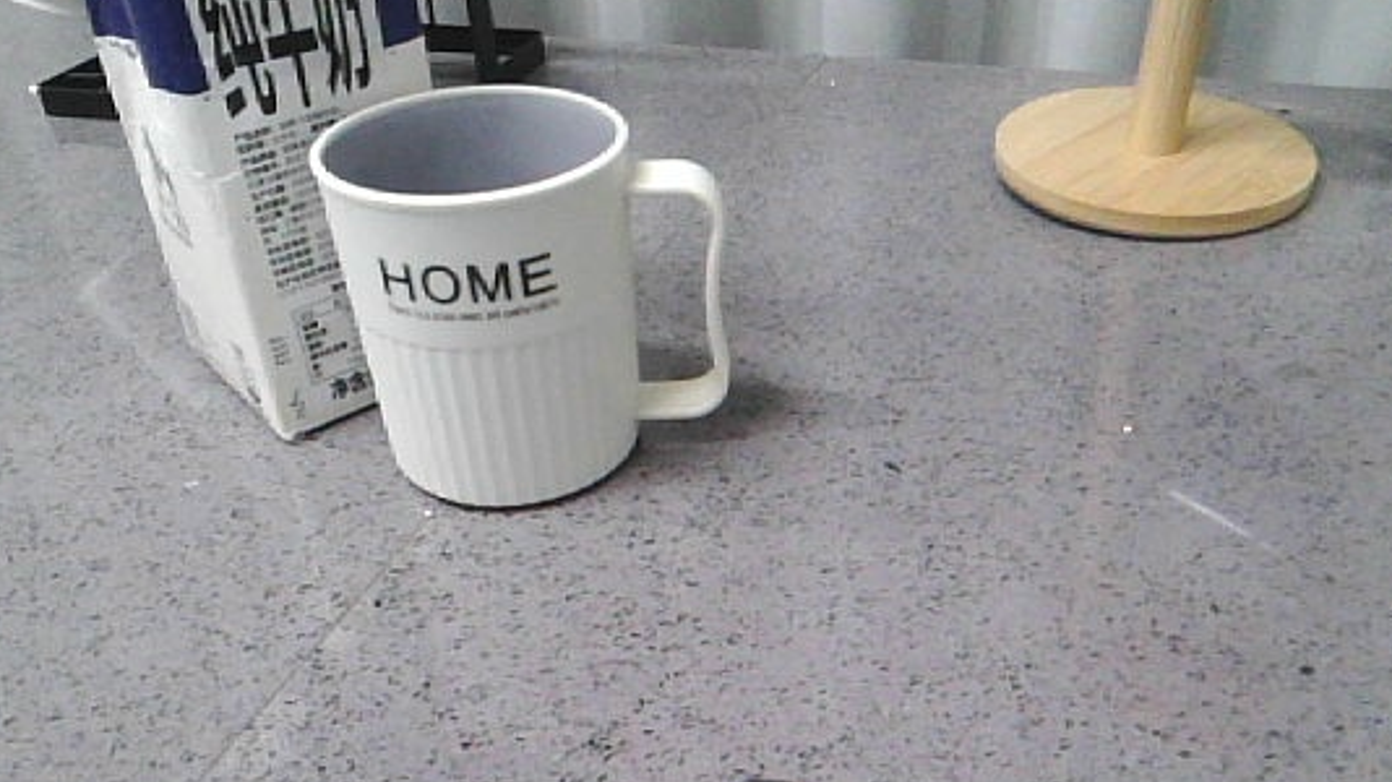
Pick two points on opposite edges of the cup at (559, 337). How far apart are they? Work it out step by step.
Real size ≈ 11.0 cm
Endpoints: (488, 87), (600, 478)
Apparent size = √((600 − 488)² + (478 − 87)²) = 407 px
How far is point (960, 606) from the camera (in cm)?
32.0
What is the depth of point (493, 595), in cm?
33.0
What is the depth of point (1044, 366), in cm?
40.9
